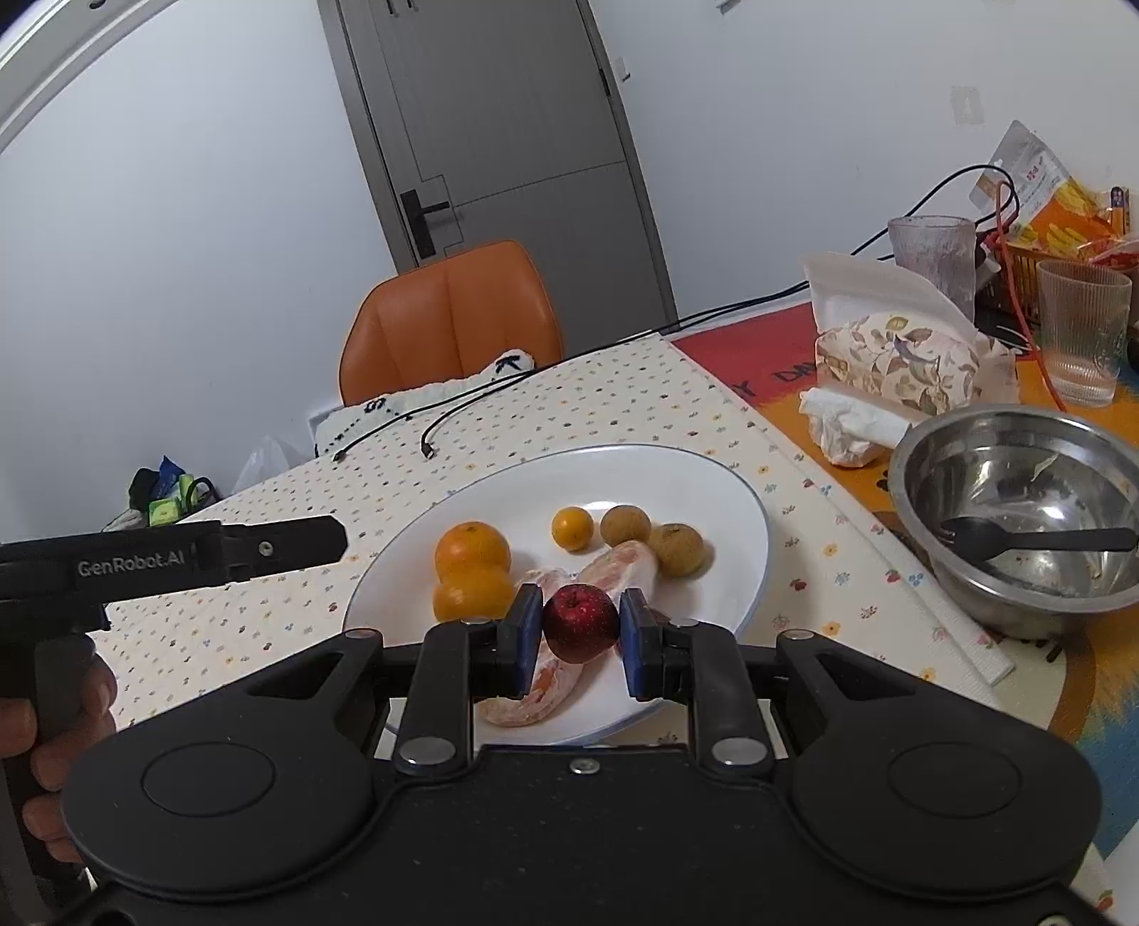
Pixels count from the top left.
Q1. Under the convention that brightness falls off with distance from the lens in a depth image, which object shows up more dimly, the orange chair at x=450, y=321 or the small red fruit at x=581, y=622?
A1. the orange chair

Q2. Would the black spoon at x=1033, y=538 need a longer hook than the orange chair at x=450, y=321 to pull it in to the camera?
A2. no

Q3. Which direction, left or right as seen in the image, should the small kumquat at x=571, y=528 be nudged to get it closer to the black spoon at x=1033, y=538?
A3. right

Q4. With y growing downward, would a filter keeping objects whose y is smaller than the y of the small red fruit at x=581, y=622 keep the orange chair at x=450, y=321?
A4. yes

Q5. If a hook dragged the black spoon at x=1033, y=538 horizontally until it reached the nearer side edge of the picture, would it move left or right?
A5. right

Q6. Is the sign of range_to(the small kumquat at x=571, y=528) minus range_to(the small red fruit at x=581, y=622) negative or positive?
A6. positive

